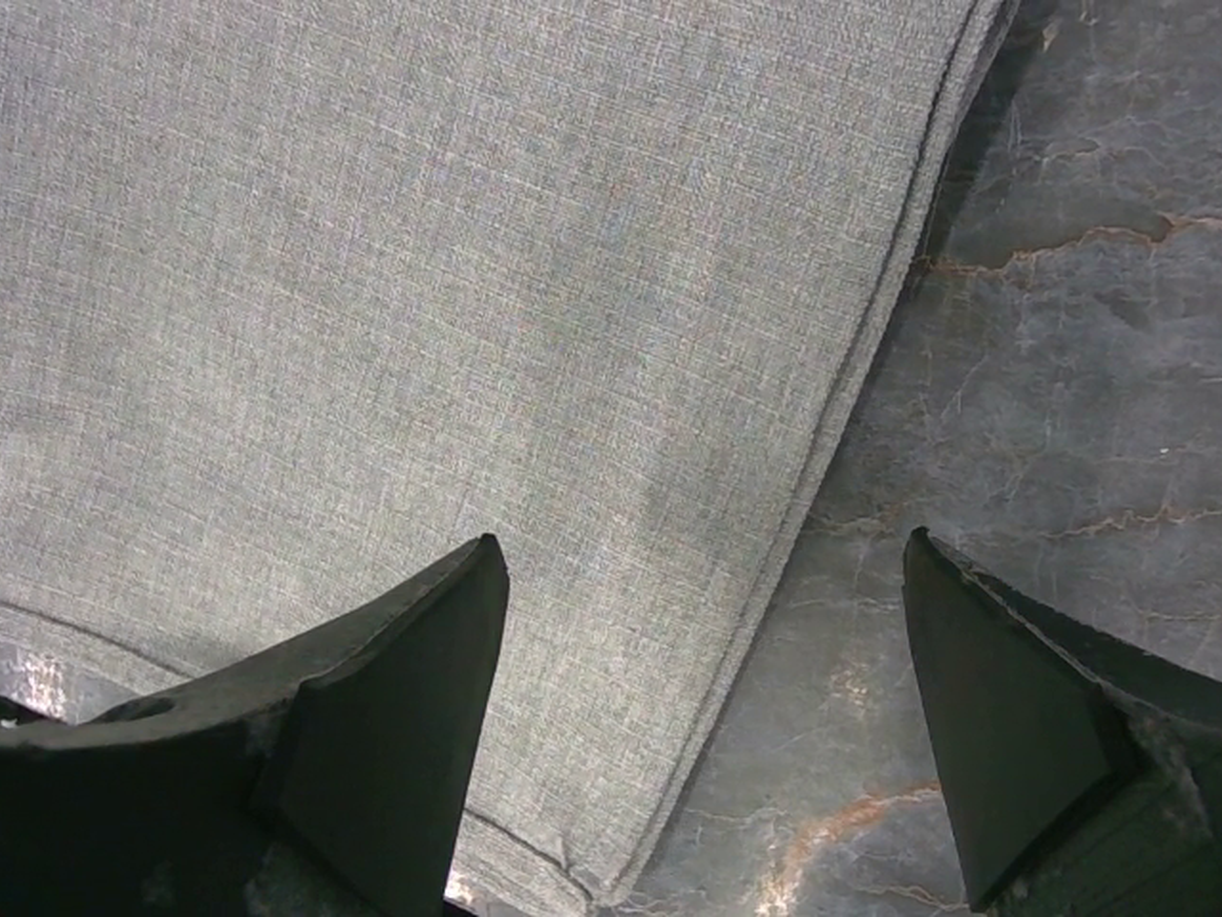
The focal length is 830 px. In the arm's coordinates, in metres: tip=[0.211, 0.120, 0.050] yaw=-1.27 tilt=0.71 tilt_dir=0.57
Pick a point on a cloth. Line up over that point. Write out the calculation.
Cloth: pixel (398, 277)
Spot straight below the gripper: (748, 496)
Error right in the picture ≈ -0.085 m
Error up in the picture ≈ 0.050 m
Picture right, in the arm's axes = (cos(yaw), sin(yaw)) = (cos(-1.27), sin(-1.27)) = (0.296, -0.955)
Picture up, in the arm's axes = (-sin(yaw), cos(yaw)) = (0.955, 0.296)
Move = error right · picture right + error up · picture up = -0.085 · (0.296, -0.955) + 0.050 · (0.955, 0.296) = (0.023, 0.096) m
Goal = tip + move = (0.211, 0.120) + (0.023, 0.096) = (0.234, 0.216) m
Length of the move = √(0.023² + 0.096²) = 0.099 m
Lined up before moving (within 0.02 m)? 0.099 ≥ 0.02, so no
